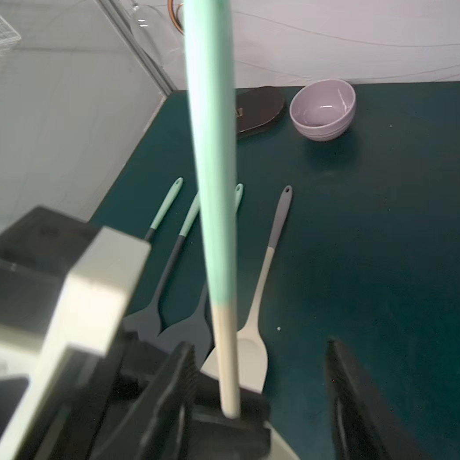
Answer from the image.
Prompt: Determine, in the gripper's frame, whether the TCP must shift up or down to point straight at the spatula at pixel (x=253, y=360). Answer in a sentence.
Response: You'd move down.

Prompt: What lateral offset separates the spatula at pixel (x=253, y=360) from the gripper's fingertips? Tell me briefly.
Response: 0.5 cm to the left or so.

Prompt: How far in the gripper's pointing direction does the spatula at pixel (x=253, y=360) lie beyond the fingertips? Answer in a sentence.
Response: I'd say 19.2 cm.

